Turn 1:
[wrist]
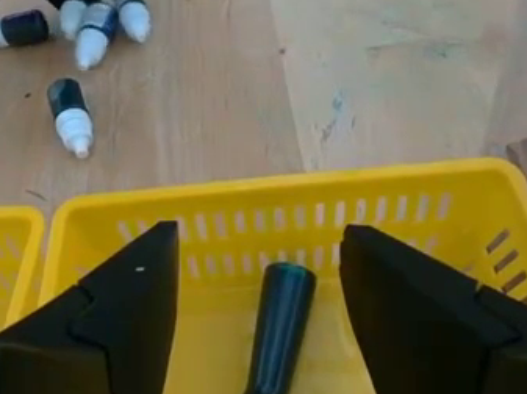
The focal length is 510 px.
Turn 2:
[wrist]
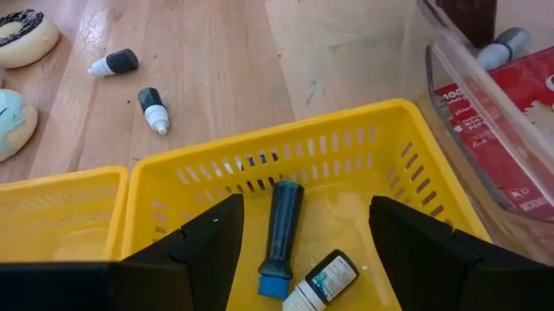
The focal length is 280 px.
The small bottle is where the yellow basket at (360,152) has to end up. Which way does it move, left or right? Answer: left
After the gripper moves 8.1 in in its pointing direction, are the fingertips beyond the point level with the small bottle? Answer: yes
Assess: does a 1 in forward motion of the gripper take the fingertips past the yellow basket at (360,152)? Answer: no
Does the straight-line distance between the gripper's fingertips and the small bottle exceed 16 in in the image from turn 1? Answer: no
